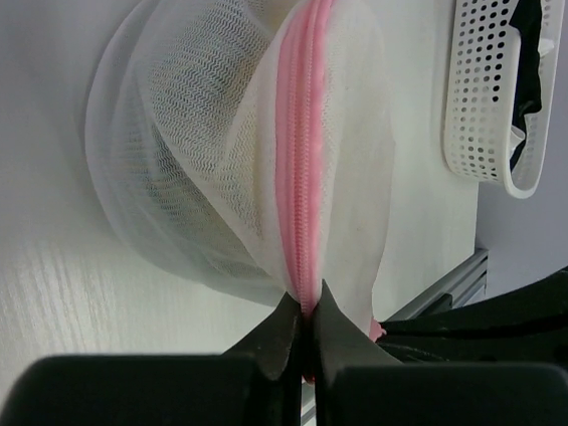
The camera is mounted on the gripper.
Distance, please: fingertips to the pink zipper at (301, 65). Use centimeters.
Around 7.8 centimeters, I'd say.
